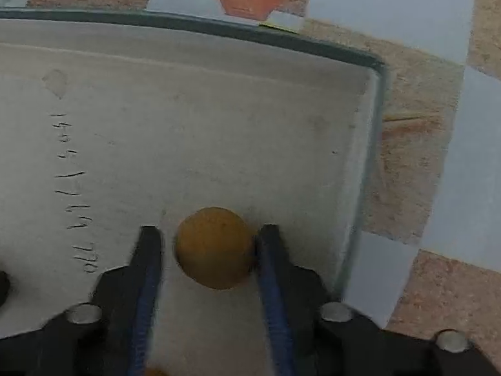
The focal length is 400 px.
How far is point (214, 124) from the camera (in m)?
0.14
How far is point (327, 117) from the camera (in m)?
0.13
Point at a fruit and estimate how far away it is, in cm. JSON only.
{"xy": [215, 249], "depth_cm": 11.0}
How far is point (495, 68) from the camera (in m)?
0.12
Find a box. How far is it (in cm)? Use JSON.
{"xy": [114, 21], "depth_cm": 11.6}
